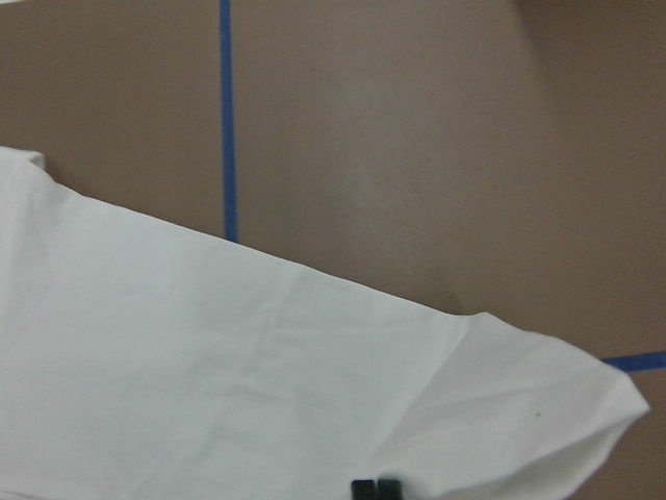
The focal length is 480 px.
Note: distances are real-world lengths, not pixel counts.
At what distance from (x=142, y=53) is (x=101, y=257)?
19.5cm

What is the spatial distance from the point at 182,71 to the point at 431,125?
0.221 metres

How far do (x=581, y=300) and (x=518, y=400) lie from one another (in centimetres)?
11.0

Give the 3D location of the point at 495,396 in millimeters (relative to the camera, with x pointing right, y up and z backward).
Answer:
(86, -79, -258)

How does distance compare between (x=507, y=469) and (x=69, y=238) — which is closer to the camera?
(x=507, y=469)

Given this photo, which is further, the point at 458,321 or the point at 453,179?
the point at 453,179

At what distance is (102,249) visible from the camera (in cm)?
36.7

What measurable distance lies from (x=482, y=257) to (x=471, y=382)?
9.8cm

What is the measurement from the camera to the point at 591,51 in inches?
15.32

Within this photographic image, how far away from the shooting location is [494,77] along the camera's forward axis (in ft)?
1.275

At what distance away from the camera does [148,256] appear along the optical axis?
1.185 feet

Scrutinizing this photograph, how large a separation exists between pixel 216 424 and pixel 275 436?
0.040m

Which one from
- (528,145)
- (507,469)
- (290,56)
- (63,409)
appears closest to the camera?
(507,469)

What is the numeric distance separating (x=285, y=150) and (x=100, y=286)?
0.173 m

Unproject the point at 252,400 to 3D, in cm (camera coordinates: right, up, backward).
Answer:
(-5.4, -10.0, -31.7)

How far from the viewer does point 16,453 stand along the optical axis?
31.9cm

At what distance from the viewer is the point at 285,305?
338mm

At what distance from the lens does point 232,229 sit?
14.29 inches

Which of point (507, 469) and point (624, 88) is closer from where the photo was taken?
point (507, 469)

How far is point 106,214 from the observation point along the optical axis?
37.7 cm

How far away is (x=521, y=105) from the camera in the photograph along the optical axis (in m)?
0.378

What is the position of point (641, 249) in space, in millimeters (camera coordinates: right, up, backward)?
(211, -1, -330)

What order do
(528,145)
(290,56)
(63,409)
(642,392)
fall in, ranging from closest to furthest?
1. (642,392)
2. (63,409)
3. (528,145)
4. (290,56)
